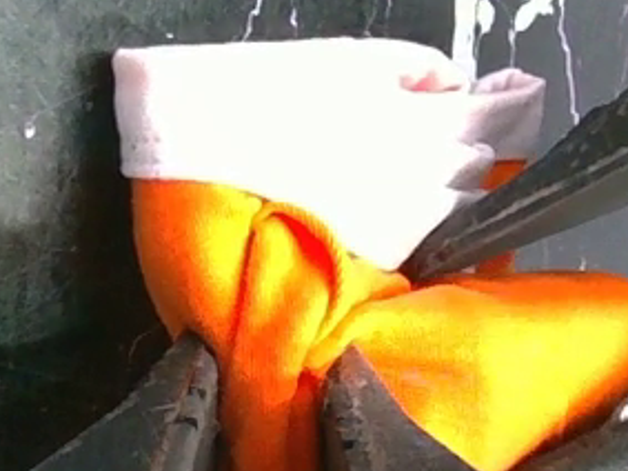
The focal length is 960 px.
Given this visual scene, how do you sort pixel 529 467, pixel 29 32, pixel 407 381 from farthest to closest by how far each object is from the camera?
pixel 529 467 → pixel 407 381 → pixel 29 32

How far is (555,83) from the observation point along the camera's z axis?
0.253 metres

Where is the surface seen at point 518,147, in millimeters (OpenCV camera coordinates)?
(40, -17, 192)

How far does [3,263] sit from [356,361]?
0.051 meters

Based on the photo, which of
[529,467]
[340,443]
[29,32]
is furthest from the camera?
[529,467]

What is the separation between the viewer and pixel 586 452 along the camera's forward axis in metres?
0.168

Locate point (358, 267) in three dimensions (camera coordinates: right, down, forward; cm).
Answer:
(0.7, 0.5, 15.4)

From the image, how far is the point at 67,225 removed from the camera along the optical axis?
0.139 meters

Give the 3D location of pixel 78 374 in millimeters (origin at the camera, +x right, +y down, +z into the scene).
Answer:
(-36, 21, 147)

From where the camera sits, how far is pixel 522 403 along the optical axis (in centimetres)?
15.8

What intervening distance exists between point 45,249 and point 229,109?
34 millimetres

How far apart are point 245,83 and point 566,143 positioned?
0.066m

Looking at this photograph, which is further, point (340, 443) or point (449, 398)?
point (449, 398)

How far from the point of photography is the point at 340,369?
0.419ft

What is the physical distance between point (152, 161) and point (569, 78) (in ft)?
0.509

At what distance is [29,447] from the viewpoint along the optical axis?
0.142 meters

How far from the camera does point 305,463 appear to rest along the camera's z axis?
5.21 inches

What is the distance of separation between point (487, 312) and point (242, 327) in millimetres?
45

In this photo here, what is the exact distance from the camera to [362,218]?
0.160 meters

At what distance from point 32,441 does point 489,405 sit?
0.071 m

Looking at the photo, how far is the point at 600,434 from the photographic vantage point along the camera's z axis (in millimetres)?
169

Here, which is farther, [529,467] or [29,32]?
[529,467]

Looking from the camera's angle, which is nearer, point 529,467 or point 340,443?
point 340,443
